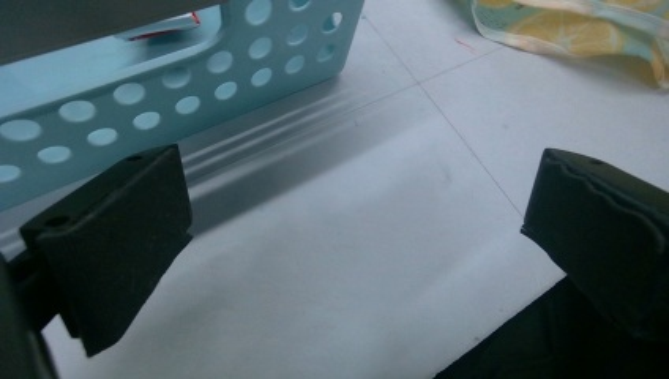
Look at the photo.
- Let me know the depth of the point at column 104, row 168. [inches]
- ~4.8 in
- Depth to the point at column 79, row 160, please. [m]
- ~0.118 m
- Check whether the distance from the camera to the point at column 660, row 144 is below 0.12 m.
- no
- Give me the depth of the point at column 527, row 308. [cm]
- ~13.3 cm
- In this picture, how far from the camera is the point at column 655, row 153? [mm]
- ~173 mm
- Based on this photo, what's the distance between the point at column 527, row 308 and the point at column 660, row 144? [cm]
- ~12.5 cm
